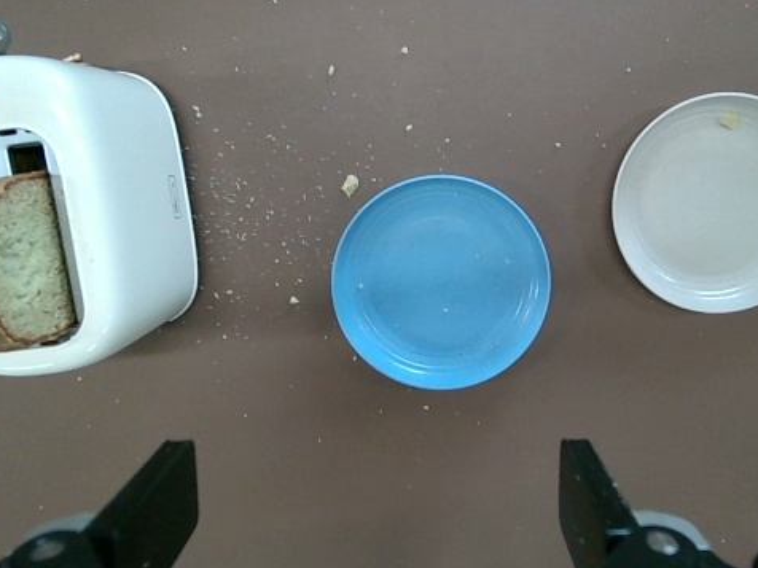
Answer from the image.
From the tips of the fingers, how far forward along the approach axis is the blue plate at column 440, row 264 in cm?
40.7 centimetres
Hey, is the hand aimed at the blue plate to within about 1 centimetre? Reply YES or NO.
NO
